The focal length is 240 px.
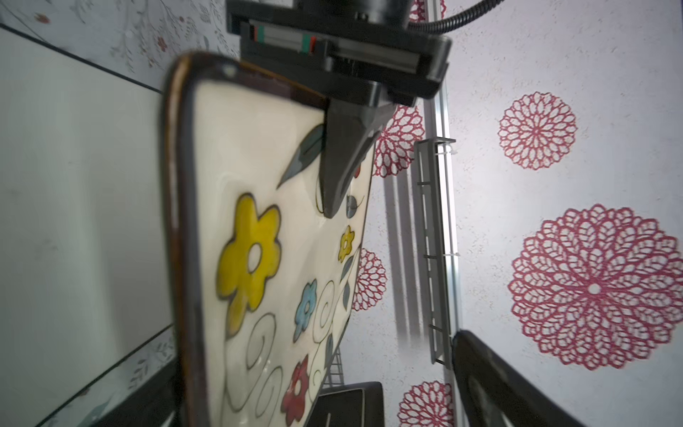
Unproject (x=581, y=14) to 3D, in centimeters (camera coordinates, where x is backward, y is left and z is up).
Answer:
(-54.3, -55.2, 41.1)

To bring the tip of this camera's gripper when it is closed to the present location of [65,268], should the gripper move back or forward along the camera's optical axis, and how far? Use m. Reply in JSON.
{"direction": "forward", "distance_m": 0.080}

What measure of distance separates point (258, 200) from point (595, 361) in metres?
0.922

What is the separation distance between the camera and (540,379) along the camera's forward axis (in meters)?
0.618

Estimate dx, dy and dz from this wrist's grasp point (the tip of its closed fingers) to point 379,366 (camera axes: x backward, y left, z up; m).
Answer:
(-0.585, -0.117, -0.373)

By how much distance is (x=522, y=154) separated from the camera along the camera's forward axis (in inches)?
22.90

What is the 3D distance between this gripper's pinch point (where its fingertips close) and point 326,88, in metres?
0.097

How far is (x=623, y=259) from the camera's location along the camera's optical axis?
568mm

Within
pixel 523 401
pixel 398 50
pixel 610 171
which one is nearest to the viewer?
pixel 523 401

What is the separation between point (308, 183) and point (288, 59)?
0.163 ft

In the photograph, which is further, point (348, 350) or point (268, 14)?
point (348, 350)

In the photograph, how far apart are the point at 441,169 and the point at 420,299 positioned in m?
0.330

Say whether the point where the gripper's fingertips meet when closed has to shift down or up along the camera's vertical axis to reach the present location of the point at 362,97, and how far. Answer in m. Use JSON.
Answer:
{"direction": "up", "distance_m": 0.092}

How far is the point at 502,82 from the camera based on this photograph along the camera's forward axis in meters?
0.576

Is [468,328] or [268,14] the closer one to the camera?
[268,14]

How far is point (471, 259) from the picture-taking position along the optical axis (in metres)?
0.619

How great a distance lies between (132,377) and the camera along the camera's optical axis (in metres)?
0.217

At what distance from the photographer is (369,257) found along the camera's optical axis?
0.662 metres

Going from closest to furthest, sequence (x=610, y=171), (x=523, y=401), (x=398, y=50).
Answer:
(x=523, y=401) → (x=398, y=50) → (x=610, y=171)

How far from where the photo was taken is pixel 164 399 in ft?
0.213

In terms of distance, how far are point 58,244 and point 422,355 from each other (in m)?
0.743

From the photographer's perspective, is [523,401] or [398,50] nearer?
[523,401]

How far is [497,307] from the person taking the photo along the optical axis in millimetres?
619

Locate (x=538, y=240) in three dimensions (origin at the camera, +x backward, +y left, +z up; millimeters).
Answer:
(-591, -493, -76)

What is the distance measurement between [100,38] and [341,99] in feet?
0.882

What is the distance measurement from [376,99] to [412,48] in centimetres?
2.0

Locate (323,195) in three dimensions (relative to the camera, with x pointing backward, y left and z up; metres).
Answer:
(-0.119, 0.007, 0.006)
